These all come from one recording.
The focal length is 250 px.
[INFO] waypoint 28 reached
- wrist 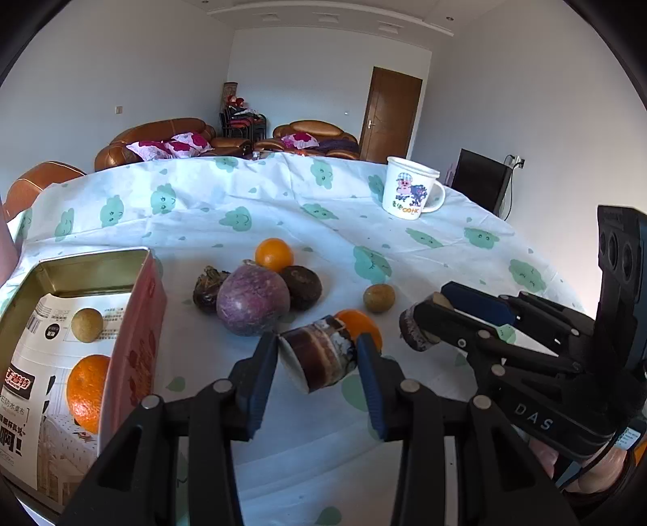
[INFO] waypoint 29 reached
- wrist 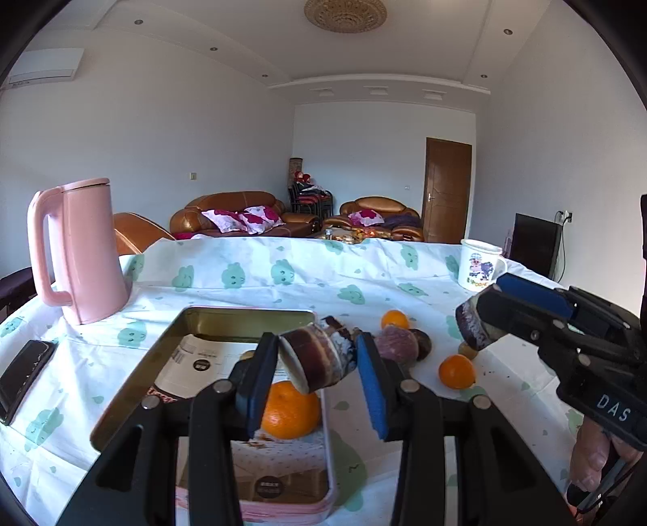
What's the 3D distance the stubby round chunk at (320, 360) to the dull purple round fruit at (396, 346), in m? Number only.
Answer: 0.130
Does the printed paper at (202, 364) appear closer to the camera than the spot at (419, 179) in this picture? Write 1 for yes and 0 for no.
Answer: 1
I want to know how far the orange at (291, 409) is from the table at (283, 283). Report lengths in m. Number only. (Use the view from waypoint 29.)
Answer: 0.303
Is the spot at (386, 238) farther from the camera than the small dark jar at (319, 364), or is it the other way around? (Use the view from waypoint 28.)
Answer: spot at (386, 238)
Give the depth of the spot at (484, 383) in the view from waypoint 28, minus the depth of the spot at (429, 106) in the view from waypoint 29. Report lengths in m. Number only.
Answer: -3.303
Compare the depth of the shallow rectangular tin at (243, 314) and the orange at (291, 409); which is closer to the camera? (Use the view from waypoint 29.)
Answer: orange
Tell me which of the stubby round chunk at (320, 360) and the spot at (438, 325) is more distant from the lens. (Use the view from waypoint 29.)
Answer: spot at (438, 325)
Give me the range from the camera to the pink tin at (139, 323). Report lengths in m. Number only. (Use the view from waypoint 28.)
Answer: 0.121
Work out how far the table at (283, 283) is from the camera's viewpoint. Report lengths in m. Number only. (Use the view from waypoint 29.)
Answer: 0.439
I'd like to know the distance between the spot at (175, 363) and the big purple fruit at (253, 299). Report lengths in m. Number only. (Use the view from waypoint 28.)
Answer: 0.072
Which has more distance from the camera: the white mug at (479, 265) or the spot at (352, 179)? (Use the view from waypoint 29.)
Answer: spot at (352, 179)
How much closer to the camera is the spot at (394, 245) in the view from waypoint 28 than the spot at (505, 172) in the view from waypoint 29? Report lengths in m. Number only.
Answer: 2.022
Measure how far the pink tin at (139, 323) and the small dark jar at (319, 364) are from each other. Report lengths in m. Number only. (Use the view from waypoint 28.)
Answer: 0.110
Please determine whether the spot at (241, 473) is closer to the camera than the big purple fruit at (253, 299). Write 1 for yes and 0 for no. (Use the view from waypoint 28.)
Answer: 1
